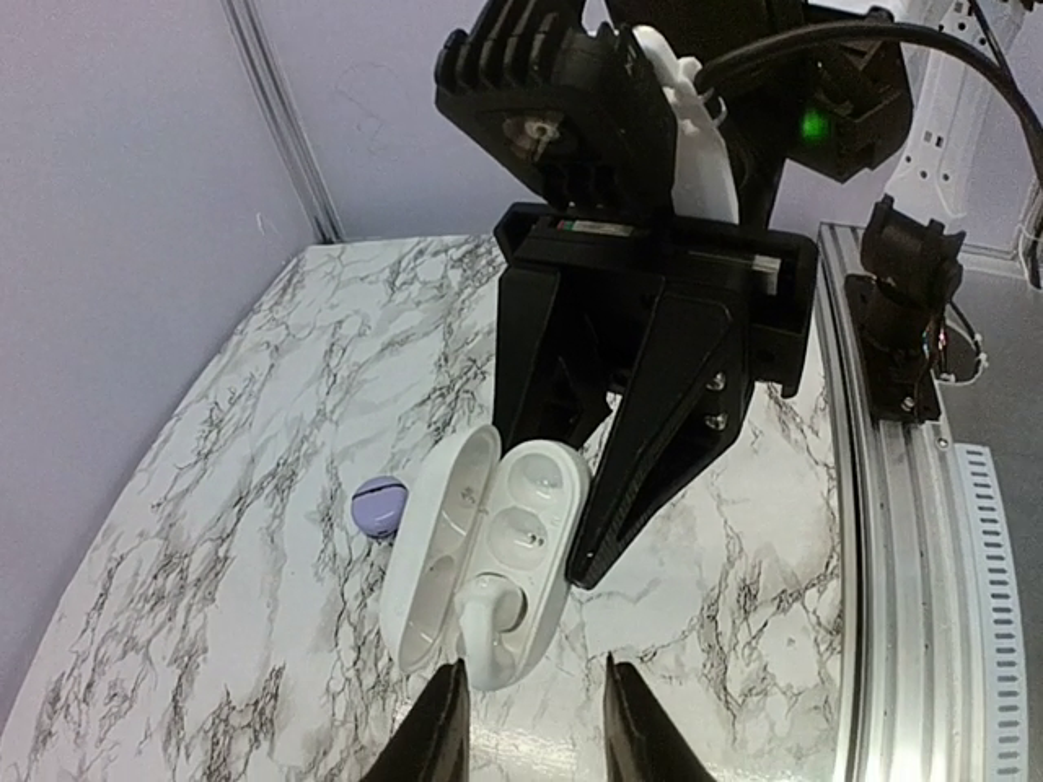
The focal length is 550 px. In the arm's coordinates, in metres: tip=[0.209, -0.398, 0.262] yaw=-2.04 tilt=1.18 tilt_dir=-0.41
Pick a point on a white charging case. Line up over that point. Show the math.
White charging case: at (486, 520)
Spot straight below the gripper: (603, 774)
Gap right in the picture ≈ -0.013 m
Gap up in the picture ≈ 0.046 m
Picture right, in the arm's axes = (cos(yaw), sin(yaw)) = (cos(-2.04), sin(-2.04)) = (-0.452, -0.892)
Picture up, in the arm's axes = (-sin(yaw), cos(yaw)) = (0.892, -0.452)
Move = gap right × picture right + gap up × picture up = -0.013 × (-0.452, -0.892) + 0.046 × (0.892, -0.452) = (0.047, -0.009) m
New position = tip + move = (0.209, -0.398) + (0.047, -0.009) = (0.256, -0.407) m
Length of the move = √(0.047² + (-0.009)²) = 0.048 m
Lined up to begin with (within 0.02 m)? 0.048 ≥ 0.02, so no
